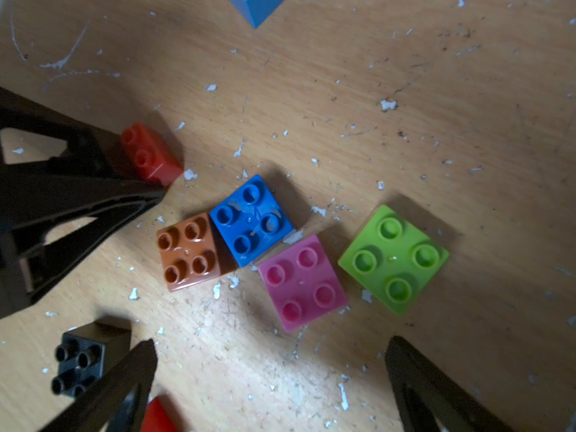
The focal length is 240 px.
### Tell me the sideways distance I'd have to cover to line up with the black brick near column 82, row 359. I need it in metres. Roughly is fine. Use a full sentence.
The lateral move that lines the hand up with the black brick near column 82, row 359 is 0.10 metres left.

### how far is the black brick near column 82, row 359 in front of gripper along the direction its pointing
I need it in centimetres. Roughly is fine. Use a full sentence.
The axial distance from the jaws to the black brick near column 82, row 359 is 2 centimetres.

